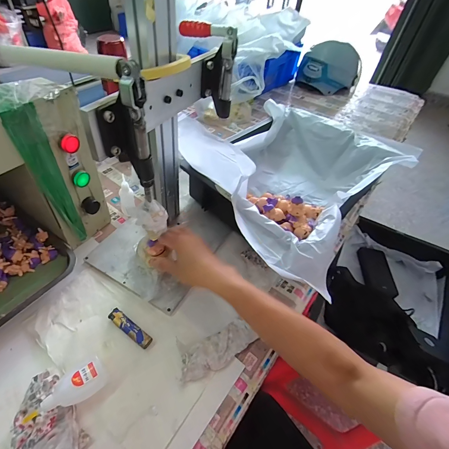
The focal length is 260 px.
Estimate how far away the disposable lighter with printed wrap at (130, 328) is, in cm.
42.1
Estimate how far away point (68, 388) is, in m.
0.331
